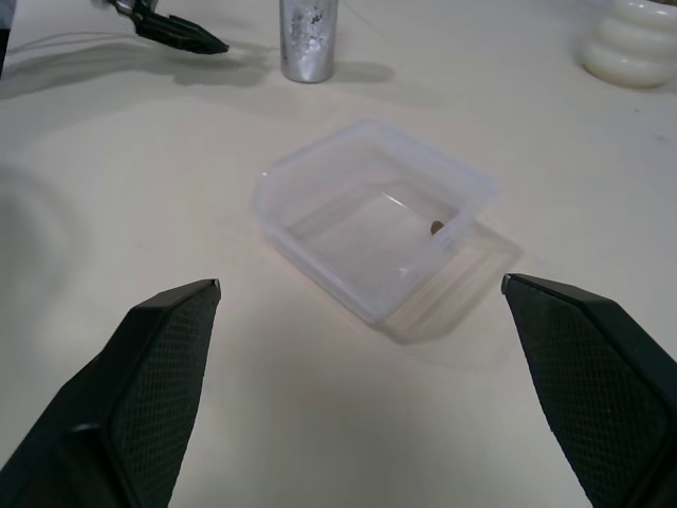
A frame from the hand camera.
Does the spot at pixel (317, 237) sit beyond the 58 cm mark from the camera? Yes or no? No.
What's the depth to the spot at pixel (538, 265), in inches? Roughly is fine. 11
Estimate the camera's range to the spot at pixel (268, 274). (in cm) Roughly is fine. 26
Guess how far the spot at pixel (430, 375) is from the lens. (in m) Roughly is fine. 0.21
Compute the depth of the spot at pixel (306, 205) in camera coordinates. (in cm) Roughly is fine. 29
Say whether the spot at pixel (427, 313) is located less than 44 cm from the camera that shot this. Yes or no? Yes.
